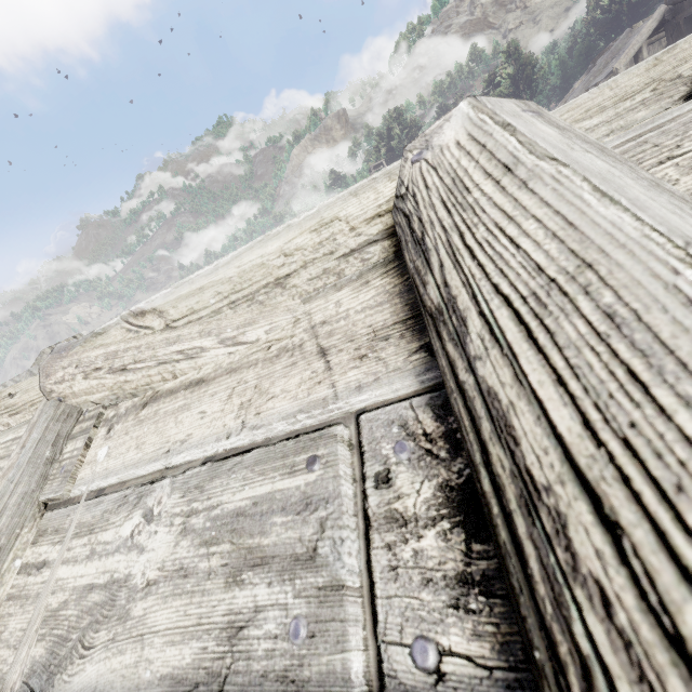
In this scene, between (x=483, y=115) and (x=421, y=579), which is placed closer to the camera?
(x=421, y=579)

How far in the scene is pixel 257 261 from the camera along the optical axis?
131 centimetres

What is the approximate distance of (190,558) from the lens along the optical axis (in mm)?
898

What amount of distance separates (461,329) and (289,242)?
33.3 inches

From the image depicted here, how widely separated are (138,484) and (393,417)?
36.8 inches

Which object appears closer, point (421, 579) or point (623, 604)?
point (623, 604)

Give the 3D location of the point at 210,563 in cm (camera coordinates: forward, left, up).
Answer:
(86, 34, -54)

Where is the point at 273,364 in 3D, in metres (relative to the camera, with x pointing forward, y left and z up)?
(1.18, 0.25, -0.06)

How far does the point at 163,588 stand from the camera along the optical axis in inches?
34.9

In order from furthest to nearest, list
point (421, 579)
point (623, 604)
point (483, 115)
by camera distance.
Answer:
1. point (483, 115)
2. point (421, 579)
3. point (623, 604)

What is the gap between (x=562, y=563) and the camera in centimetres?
36

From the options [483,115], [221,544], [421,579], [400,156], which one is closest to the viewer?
[421,579]

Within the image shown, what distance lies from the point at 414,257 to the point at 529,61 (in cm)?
6300

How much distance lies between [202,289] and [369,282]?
2.28 feet

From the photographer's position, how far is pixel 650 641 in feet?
0.90

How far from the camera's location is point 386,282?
1132mm

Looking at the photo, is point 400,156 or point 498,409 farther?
point 400,156

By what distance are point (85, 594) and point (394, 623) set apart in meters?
0.97

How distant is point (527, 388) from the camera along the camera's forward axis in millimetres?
430

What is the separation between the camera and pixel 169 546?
96cm

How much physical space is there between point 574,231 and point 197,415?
1.20 metres

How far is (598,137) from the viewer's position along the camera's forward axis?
292 cm

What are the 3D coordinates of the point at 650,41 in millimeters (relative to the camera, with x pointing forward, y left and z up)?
(19875, -17484, 17484)
